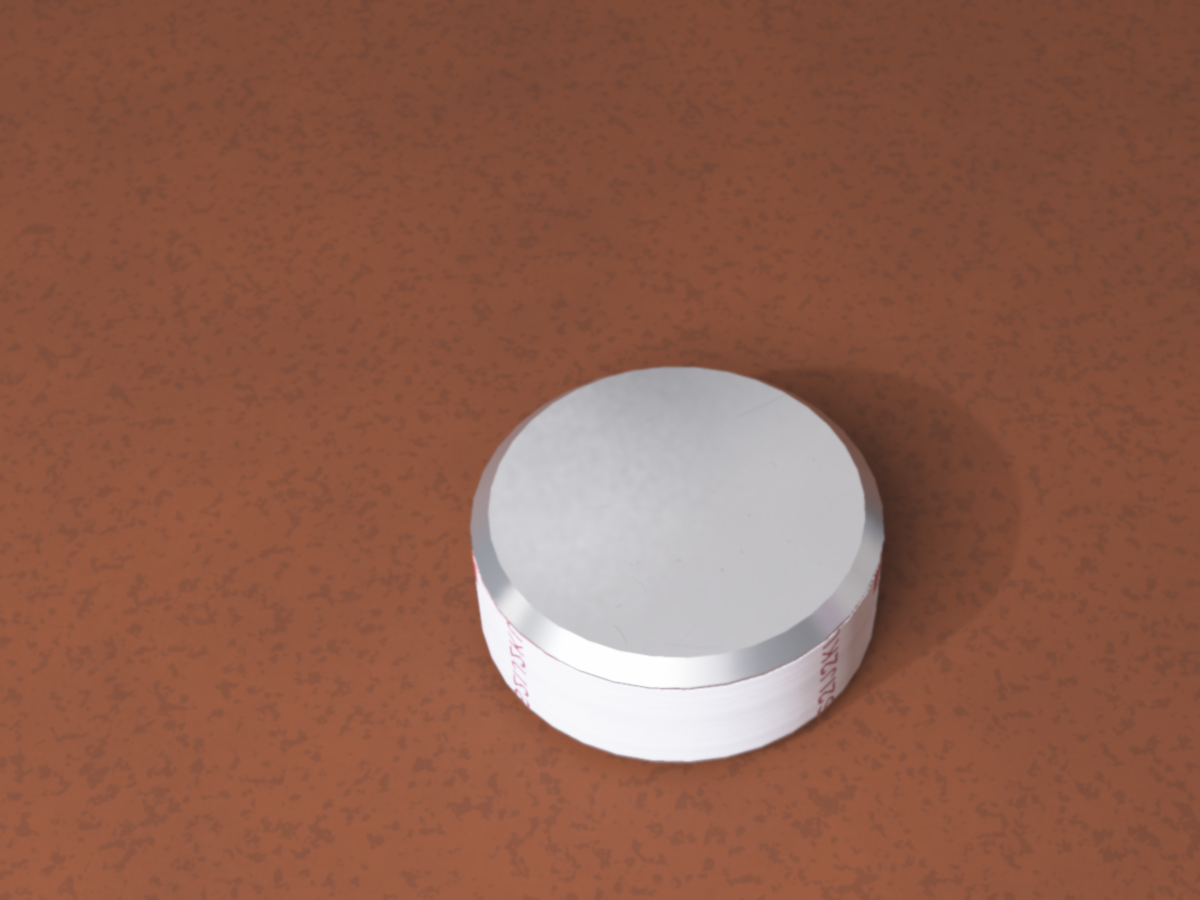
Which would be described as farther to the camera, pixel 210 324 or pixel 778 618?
pixel 210 324

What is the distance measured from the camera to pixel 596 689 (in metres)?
0.392

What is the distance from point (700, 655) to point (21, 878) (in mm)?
143

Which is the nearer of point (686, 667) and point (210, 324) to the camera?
point (686, 667)

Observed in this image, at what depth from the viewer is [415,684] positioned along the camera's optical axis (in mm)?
426

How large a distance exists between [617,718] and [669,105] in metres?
0.212

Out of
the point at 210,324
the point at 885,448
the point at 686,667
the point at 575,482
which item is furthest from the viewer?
the point at 210,324

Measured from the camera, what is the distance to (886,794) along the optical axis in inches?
15.92

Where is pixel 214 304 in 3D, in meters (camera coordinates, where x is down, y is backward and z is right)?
(-0.037, -0.504, -0.097)

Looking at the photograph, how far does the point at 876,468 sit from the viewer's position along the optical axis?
0.461 metres

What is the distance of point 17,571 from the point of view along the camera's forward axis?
45.0 cm

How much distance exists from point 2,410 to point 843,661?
8.43 inches

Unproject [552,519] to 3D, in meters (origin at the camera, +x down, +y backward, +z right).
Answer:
(0.014, -0.409, -0.010)

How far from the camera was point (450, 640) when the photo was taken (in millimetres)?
433

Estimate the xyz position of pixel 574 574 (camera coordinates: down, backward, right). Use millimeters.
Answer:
(25, -400, -5)

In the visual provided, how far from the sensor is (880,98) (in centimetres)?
54.7

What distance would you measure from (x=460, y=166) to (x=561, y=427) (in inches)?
5.26

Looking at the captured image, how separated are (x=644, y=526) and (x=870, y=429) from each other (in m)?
0.084

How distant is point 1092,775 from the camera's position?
15.96 inches

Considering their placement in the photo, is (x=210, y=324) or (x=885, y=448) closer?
(x=885, y=448)

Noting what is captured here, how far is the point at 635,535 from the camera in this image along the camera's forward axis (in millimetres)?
406

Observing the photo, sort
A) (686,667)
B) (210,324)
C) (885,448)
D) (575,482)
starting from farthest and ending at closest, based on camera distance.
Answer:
(210,324) → (885,448) → (575,482) → (686,667)

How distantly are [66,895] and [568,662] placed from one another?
0.360 feet
